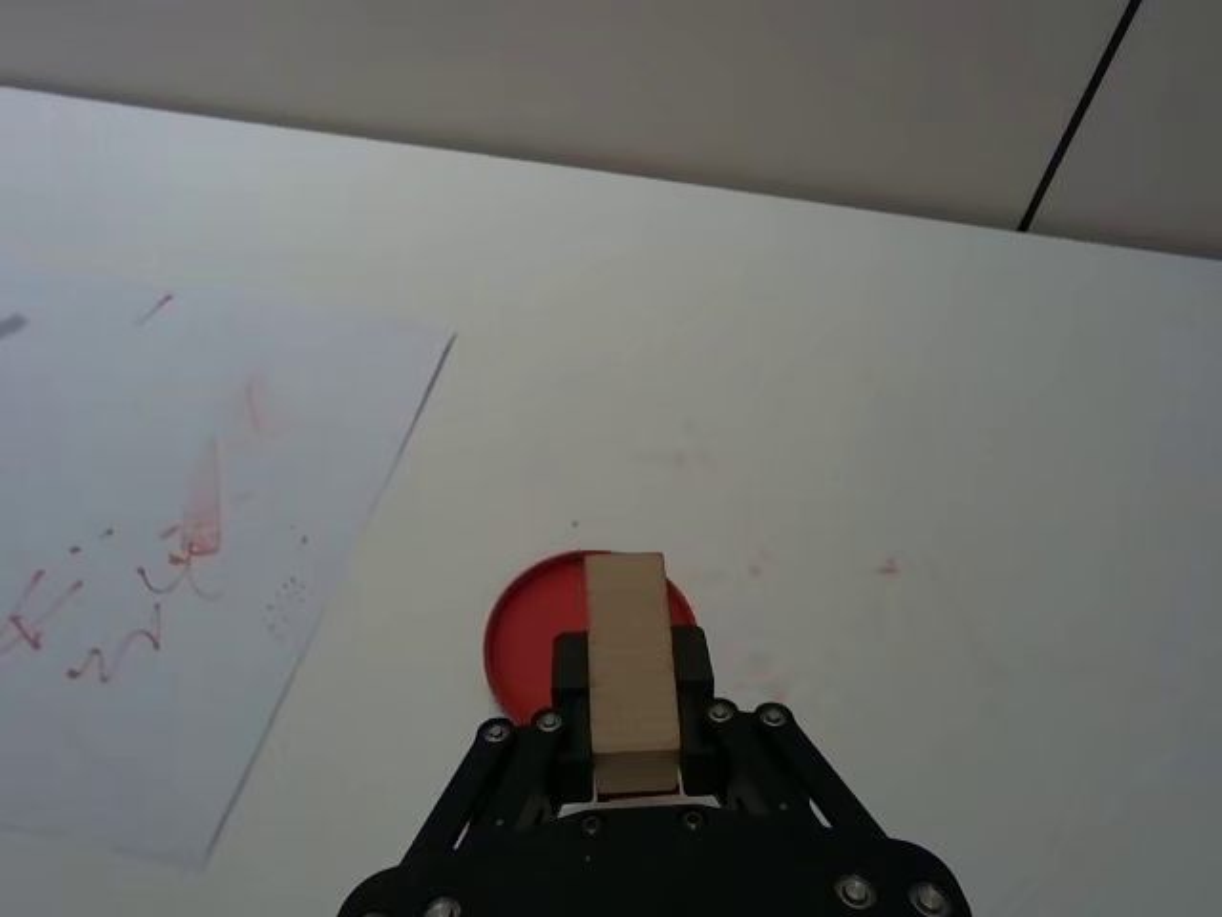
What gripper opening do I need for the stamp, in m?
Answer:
About 0.017 metres.
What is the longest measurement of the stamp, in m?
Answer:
About 0.048 metres.
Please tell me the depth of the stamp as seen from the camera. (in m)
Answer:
About 0.155 metres.
